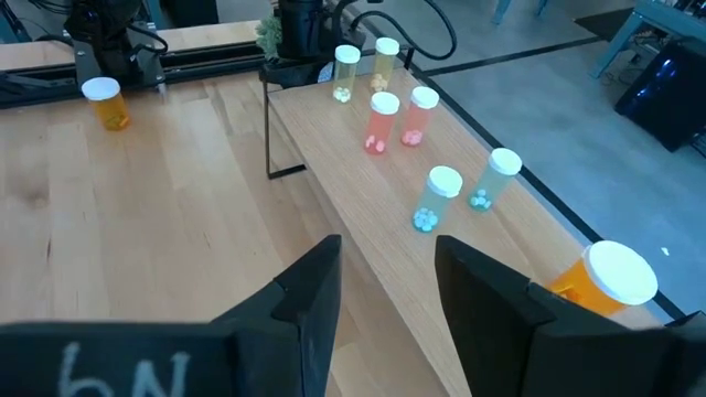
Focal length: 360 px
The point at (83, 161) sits 19.4 in from the camera.
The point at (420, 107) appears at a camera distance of 13.8 in.
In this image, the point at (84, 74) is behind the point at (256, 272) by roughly 4.5 in.
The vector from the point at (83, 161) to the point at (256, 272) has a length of 12.0 in.
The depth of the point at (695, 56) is 80.0 in.
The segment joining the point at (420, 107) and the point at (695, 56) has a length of 104.5 in.
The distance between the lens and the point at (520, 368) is 2.4 in.
